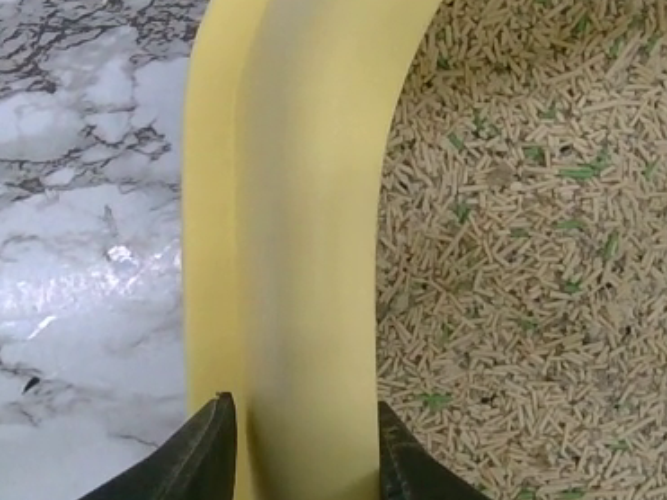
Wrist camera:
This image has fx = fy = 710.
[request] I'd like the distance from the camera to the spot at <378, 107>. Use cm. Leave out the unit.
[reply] 11.3
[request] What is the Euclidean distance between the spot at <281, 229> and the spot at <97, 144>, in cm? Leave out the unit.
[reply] 14.8
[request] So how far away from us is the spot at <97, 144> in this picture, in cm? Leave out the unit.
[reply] 24.1
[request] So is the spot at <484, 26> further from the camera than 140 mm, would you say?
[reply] Yes.
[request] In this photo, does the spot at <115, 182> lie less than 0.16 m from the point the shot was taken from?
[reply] No.
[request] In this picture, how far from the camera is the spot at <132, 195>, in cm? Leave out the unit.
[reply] 24.1
